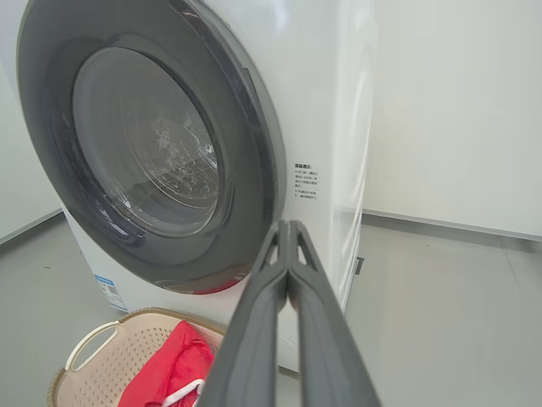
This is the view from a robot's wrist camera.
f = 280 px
Give the depth of the red clothes at (169, 368) relative to the camera.
451 millimetres

Which one is deeper in the image, the cream basket at (101, 362) or the white washing machine at (321, 113)?
The cream basket

How far is it from the red clothes at (169, 368) over to the cream basket at (101, 362)?
164 millimetres

Let me know the depth of point (28, 238).
1192 millimetres

Depth-wise, which is further back, point (388, 349) or point (503, 146)?
Point (503, 146)

